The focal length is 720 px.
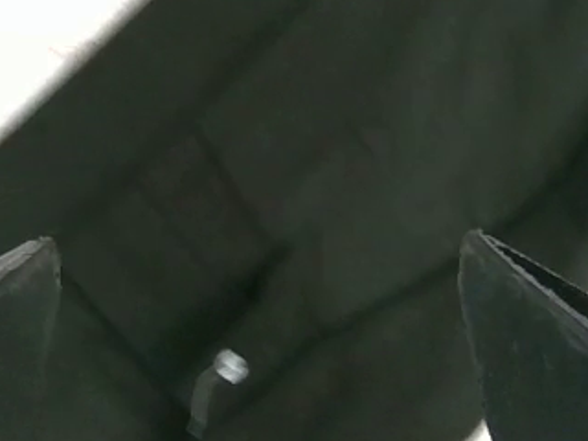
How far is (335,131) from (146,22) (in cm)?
10.7

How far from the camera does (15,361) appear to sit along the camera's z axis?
124mm

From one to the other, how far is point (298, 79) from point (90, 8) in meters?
0.109

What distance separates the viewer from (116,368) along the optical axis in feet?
1.117

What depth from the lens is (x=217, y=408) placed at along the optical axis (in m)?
0.328

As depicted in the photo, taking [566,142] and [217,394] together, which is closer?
[217,394]

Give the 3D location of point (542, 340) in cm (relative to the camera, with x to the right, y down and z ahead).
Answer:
(3.7, 1.8, 11.1)

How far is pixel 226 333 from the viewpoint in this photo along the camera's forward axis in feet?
1.084

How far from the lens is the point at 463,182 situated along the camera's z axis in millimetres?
366

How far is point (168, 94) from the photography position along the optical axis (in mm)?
346

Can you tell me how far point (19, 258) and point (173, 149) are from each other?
218mm

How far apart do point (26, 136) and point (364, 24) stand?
0.573ft

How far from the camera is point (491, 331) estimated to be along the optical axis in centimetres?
13.5

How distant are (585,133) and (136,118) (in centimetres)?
22.7

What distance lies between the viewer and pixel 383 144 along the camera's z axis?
35.8cm

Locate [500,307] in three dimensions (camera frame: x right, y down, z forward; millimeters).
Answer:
(36, 15, 129)

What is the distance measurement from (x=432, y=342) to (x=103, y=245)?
167 mm

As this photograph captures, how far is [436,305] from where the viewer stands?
0.363 m

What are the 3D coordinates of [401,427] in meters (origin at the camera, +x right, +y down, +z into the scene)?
(0.052, 0.100, 0.360)
